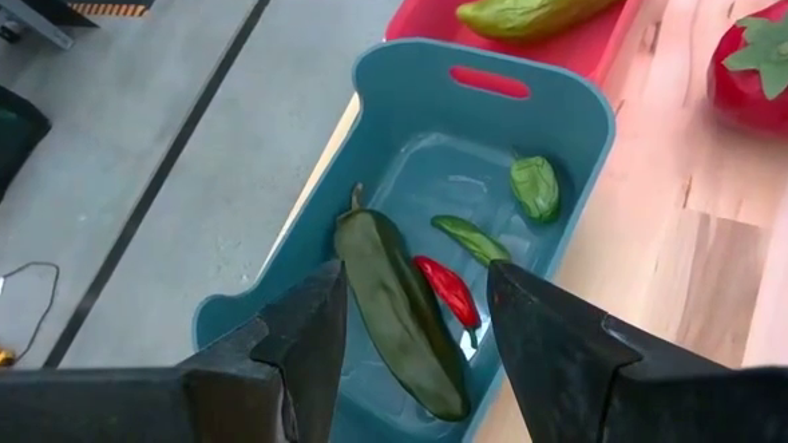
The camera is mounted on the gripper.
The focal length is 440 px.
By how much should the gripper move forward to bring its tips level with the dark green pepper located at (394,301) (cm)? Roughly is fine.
Roughly 10 centimetres.
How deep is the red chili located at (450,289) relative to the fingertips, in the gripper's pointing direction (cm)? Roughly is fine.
About 12 centimetres.
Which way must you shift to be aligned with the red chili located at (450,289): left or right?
Easy: right.
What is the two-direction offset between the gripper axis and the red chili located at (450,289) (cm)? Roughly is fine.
Aligning the claw with the red chili located at (450,289) in the gripper's frame takes 3 centimetres to the right and 7 centimetres down.
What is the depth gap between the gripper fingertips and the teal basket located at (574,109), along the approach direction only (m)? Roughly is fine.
Roughly 0.11 metres ahead of the tips.
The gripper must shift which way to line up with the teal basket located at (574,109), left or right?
Right, no doubt.
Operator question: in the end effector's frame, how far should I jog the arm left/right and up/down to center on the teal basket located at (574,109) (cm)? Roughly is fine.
Go 8 centimetres to the right and 3 centimetres up.
